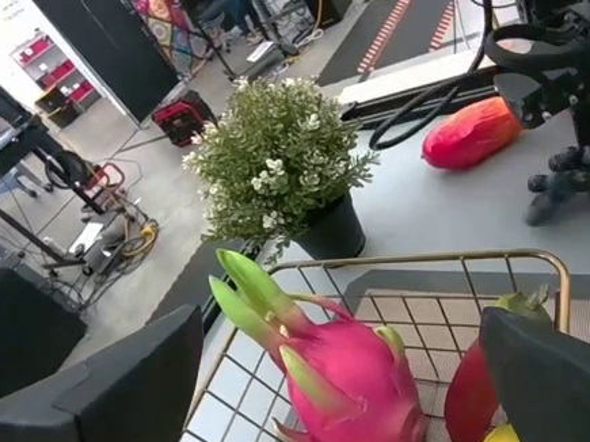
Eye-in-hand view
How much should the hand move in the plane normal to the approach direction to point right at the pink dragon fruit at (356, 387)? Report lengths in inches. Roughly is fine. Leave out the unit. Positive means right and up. +1, -5
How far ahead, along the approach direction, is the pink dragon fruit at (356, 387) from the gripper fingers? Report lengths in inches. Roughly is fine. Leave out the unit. 5
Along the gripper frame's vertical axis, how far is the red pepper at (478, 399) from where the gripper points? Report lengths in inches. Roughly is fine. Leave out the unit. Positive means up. -5
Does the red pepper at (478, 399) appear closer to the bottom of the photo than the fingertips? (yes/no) Yes
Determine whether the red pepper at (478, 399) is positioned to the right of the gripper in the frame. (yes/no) Yes
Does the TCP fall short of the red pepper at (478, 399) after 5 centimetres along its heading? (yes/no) Yes
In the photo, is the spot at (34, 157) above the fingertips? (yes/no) Yes
